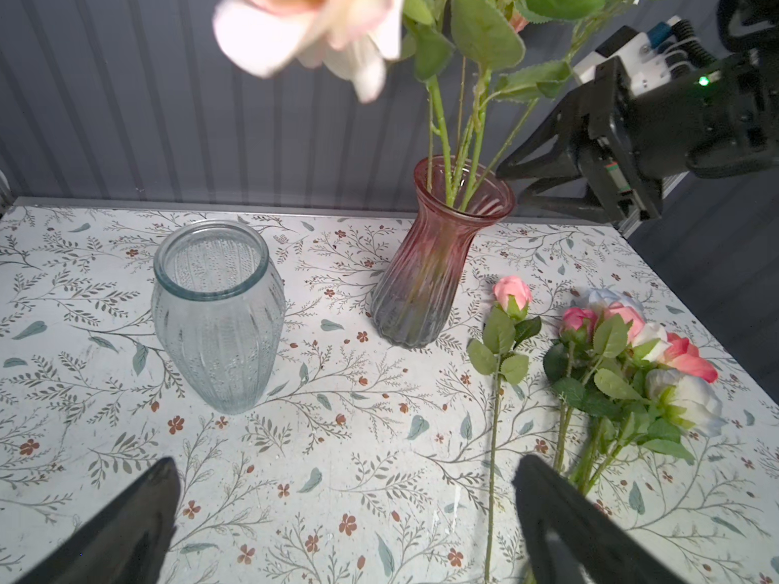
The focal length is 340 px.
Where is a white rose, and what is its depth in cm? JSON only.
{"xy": [692, 397], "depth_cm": 41.5}
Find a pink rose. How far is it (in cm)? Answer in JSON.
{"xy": [509, 287], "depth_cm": 50.3}
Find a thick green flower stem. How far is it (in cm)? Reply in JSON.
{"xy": [435, 93], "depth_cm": 27.9}
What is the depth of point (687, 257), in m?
0.665
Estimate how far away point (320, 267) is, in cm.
53.0
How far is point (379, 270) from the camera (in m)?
0.545
